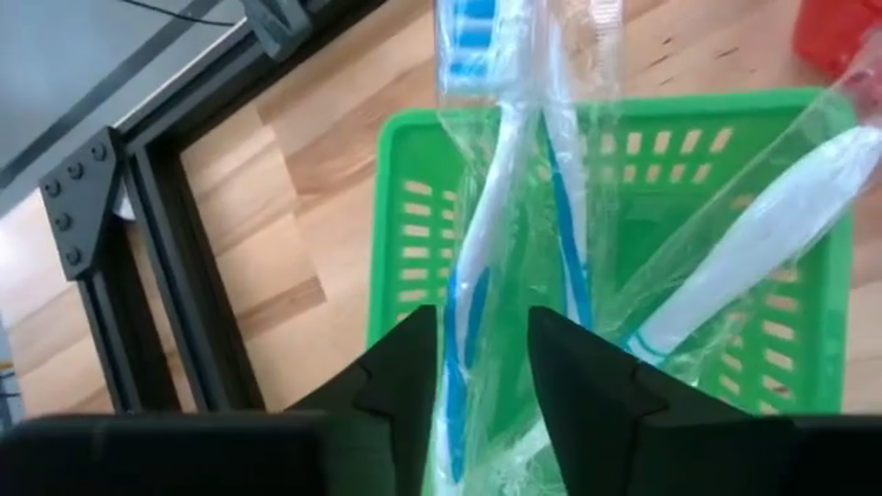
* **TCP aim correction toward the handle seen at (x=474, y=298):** Left by 0.3 centimeters and up by 0.9 centimeters
